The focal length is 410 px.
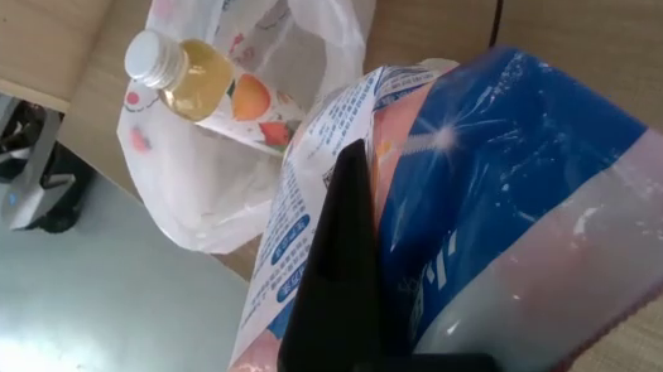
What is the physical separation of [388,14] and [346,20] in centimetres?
5.7

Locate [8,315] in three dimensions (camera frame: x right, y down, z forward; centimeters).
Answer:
(-150.8, 60.8, 196.6)

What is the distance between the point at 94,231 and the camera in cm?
178.5

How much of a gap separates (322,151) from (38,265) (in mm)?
2270

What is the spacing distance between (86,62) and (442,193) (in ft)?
2.479

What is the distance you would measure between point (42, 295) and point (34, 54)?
1651 mm

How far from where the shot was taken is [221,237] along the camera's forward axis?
390mm

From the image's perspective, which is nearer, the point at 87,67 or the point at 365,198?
the point at 365,198

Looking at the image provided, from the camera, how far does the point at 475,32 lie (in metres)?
0.355

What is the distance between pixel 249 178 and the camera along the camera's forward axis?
17.21 inches

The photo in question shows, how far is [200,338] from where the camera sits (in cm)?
140.7

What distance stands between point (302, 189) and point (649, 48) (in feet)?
0.996

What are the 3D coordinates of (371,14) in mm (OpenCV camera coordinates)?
(41, -171, 406)

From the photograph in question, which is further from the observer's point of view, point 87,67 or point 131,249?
point 131,249

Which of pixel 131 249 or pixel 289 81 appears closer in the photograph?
pixel 289 81

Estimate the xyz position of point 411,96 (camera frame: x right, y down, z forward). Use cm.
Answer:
(1.9, -2.1, 9.6)

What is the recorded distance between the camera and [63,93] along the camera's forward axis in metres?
0.680

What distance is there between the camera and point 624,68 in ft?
0.967

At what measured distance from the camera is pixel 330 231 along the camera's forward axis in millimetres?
92

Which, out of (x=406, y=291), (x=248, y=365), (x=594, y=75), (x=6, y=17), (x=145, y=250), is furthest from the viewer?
(x=145, y=250)

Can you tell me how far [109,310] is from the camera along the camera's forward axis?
5.401 ft

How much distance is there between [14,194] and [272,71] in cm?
177.3

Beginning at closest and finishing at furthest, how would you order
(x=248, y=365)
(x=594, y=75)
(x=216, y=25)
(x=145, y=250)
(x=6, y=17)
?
(x=248, y=365) → (x=594, y=75) → (x=216, y=25) → (x=6, y=17) → (x=145, y=250)
